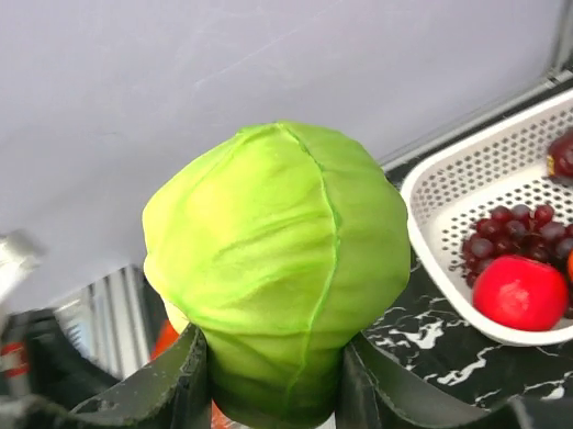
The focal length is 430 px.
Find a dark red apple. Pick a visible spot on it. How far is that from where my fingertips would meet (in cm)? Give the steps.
Where the fingertips would meet: at (278, 324), depth ≈ 14.9 cm
Dark red apple: at (521, 293), depth ≈ 37.9 cm
Ahead = object depth − fingertip depth = 37.9 − 14.9 = 23.0 cm
Right of the fingertips ≈ 21.4 cm
Down from the fingertips ≈ 0.3 cm
Straight-line distance = √(ahead² + right² + down²) = √(23.0² + 21.4² + 0.3²) = 31.4 cm
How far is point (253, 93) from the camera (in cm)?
51.9
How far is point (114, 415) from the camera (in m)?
0.066
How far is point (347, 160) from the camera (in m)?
0.118
